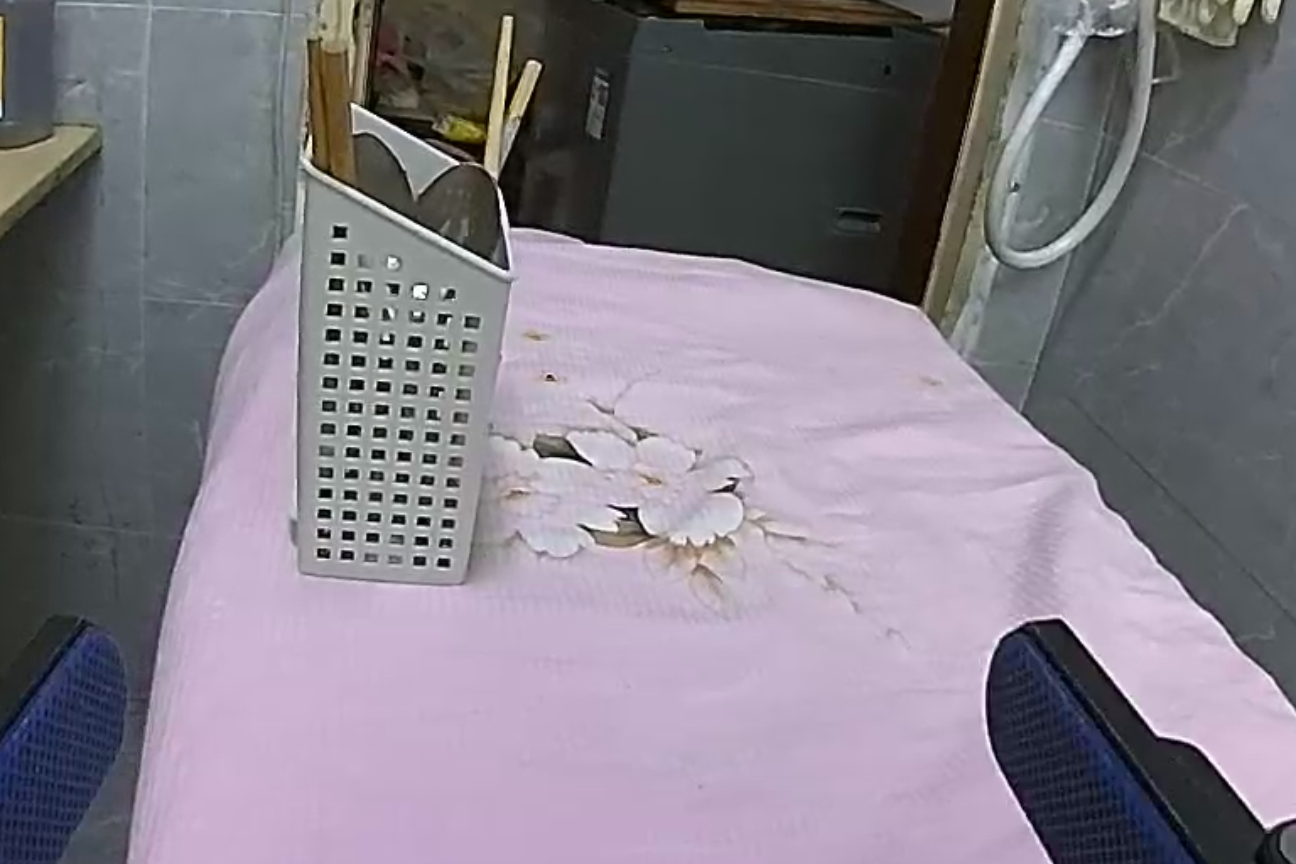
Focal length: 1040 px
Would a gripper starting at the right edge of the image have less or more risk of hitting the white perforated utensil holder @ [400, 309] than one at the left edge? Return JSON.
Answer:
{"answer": "less"}
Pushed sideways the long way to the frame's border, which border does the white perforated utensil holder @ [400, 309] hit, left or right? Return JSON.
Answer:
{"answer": "right"}
